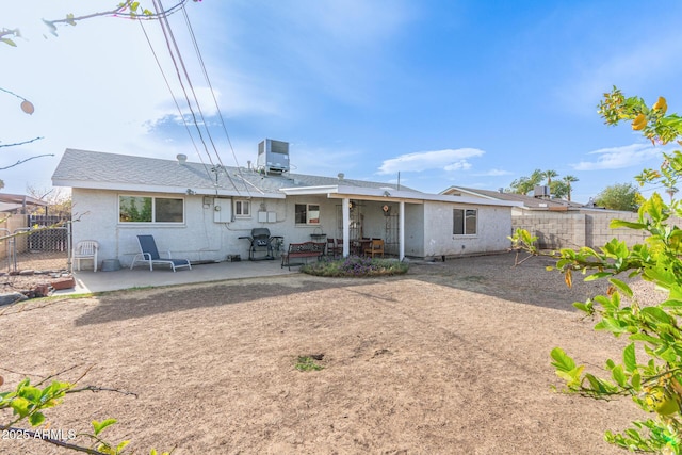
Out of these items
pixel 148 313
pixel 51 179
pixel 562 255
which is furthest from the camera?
pixel 51 179

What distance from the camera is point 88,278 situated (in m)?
8.44

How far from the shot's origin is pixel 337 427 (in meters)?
2.47

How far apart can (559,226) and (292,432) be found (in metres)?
18.4

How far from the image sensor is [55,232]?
14156 mm

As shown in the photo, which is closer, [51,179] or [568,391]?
[568,391]

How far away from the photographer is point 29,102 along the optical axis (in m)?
1.18

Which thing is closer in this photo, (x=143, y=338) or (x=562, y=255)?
(x=562, y=255)

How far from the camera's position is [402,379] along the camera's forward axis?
320 centimetres

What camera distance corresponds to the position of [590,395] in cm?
104

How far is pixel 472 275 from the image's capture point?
960cm

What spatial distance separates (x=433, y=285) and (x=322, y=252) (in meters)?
4.37

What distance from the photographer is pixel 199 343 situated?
13.5 feet

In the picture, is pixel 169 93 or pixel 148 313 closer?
pixel 148 313

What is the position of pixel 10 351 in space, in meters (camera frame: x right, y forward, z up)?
(-3.97, 3.82, -1.48)

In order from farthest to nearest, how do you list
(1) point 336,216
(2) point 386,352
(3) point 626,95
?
(1) point 336,216 > (2) point 386,352 > (3) point 626,95

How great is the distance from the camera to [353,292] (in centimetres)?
712

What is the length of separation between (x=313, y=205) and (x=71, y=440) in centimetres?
1250

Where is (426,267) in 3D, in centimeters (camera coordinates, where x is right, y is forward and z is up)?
(300, 1112, -141)

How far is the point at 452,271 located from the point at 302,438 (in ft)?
29.4

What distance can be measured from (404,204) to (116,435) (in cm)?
1212

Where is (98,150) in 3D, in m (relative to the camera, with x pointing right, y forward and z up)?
(-9.41, 12.36, 2.98)

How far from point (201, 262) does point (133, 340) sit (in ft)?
25.2
